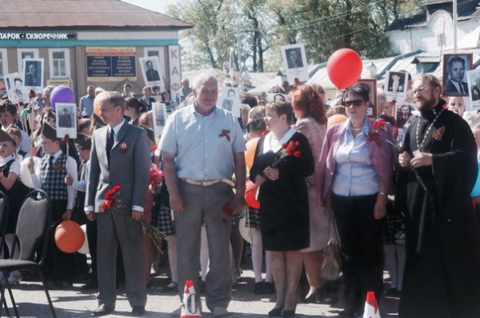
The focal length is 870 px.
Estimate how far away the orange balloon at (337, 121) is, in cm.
863.3
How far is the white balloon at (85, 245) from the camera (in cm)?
939.1
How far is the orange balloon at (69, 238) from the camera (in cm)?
849.2
